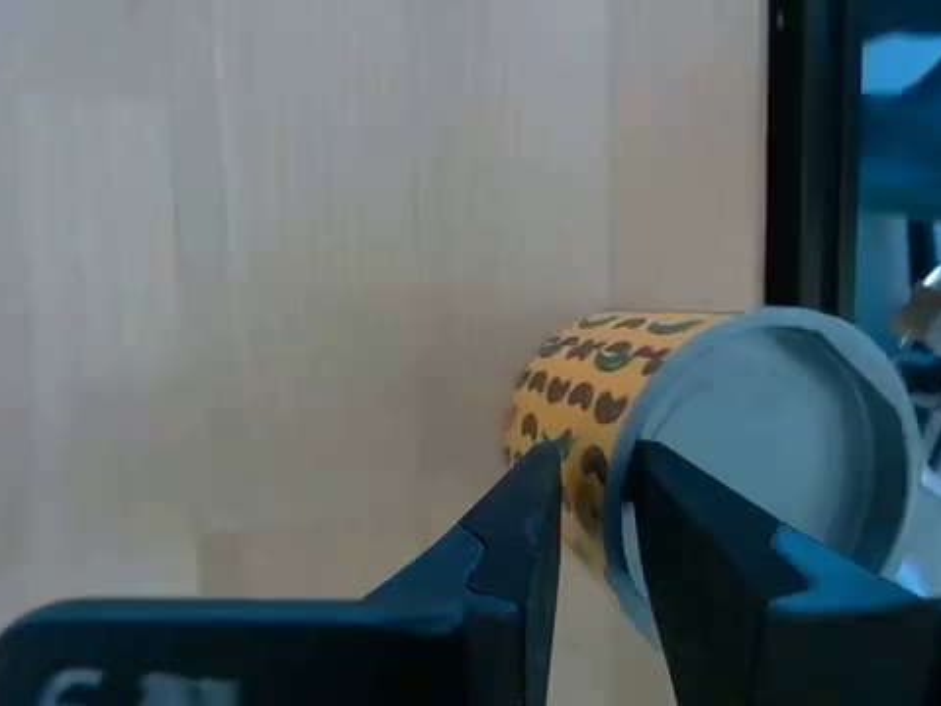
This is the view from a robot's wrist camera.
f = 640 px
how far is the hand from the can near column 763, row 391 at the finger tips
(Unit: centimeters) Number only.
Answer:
3.8
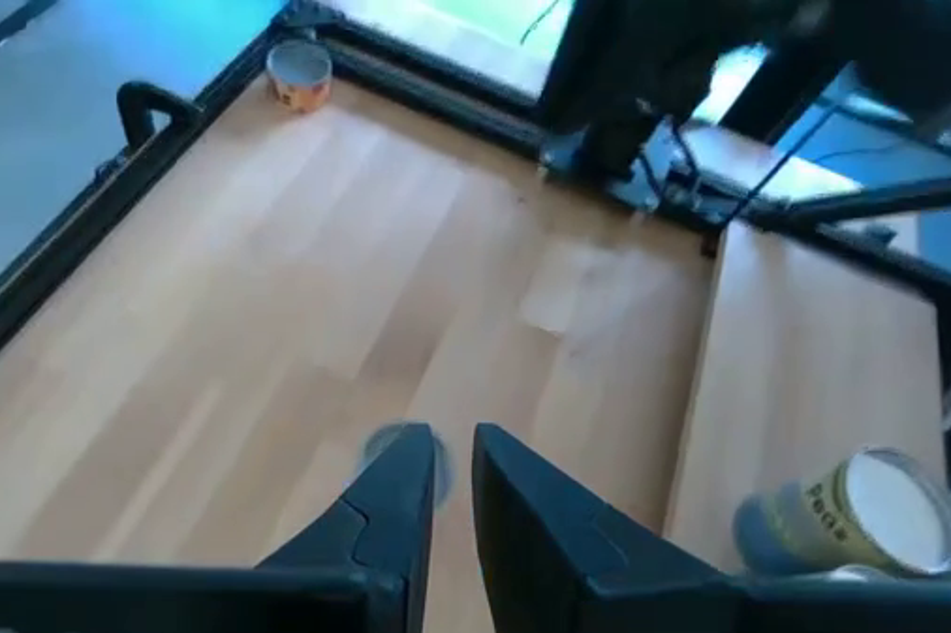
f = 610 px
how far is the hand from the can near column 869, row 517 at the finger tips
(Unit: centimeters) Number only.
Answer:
33.7
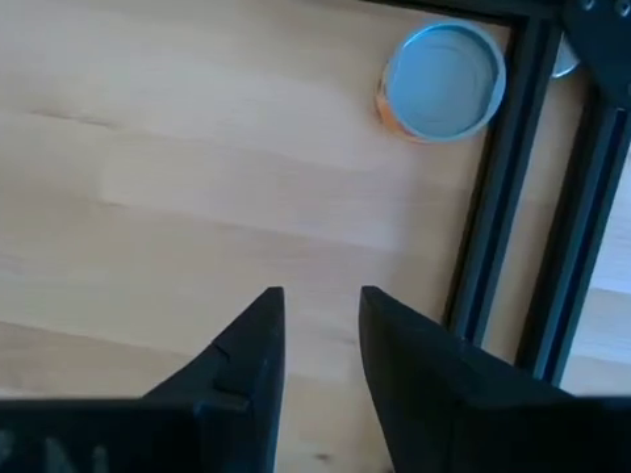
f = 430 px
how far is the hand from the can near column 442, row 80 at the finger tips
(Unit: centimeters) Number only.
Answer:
18.1
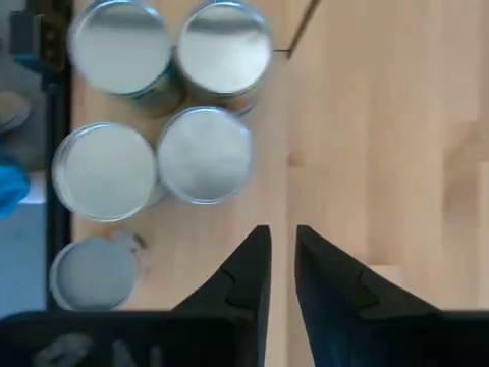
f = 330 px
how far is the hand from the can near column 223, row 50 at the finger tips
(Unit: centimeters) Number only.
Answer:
17.2
